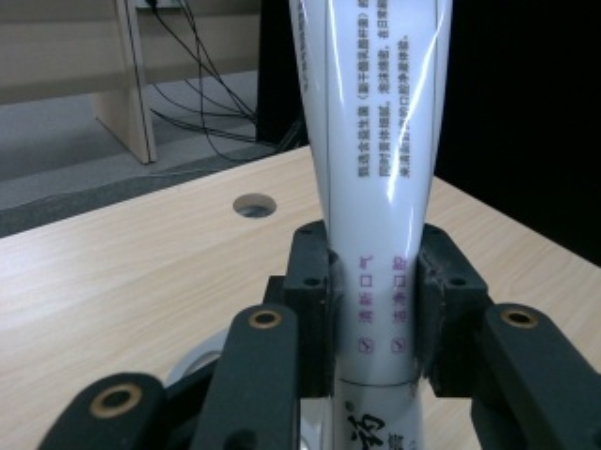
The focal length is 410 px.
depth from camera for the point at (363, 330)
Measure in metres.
Roughly 0.086 m

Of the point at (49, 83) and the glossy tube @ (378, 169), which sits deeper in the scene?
The point at (49, 83)

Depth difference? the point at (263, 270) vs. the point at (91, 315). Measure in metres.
Roughly 0.057 m

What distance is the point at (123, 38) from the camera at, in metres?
Roughly 1.377 m

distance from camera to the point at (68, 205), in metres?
Roughly 1.455 m

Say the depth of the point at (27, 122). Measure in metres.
Roughly 1.883 m

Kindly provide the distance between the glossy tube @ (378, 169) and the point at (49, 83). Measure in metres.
Roughly 1.544 m

